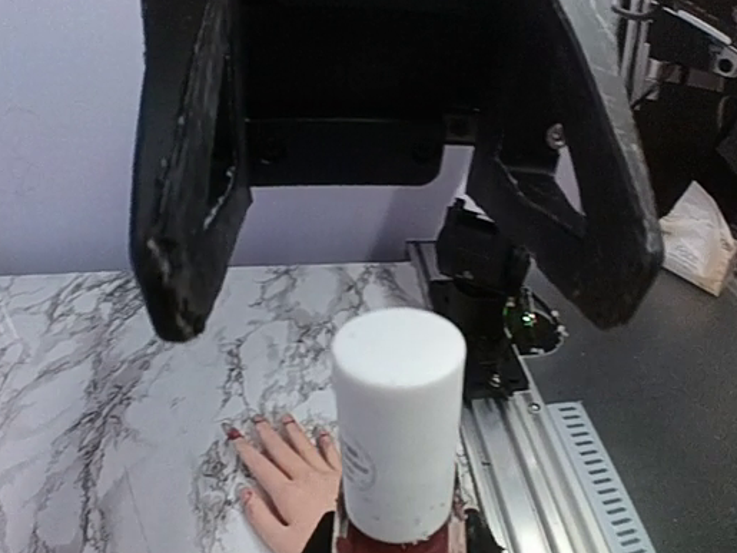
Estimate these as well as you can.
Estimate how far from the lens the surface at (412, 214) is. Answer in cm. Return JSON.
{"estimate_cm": 69}
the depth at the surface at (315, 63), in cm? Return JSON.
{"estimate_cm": 11}
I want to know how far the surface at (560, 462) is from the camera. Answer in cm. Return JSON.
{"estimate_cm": 37}
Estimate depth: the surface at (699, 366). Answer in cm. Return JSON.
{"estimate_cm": 47}
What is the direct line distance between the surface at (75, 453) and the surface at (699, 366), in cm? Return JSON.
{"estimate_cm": 66}
